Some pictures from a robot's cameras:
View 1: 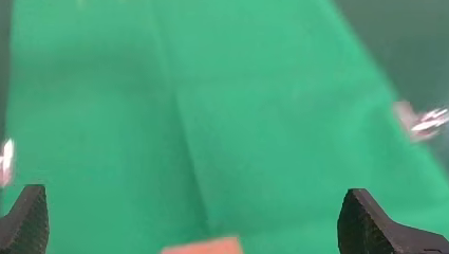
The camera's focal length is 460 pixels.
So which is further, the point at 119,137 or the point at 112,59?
The point at 112,59 is farther.
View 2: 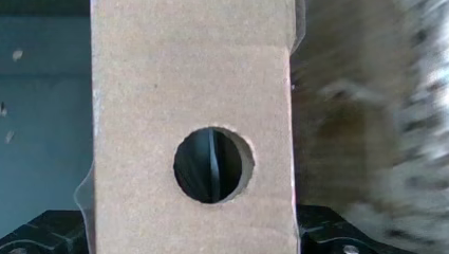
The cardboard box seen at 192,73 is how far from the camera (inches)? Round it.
Around 5 in.
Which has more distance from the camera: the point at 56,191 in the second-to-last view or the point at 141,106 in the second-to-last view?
Looks like the point at 141,106 in the second-to-last view.
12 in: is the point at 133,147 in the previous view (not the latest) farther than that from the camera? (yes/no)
yes
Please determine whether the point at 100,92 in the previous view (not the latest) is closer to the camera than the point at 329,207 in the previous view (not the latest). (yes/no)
no
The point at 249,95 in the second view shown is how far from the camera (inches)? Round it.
Somewhere near 5 in.
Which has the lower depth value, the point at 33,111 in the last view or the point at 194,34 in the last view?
the point at 194,34 in the last view
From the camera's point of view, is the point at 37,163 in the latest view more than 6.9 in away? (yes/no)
yes
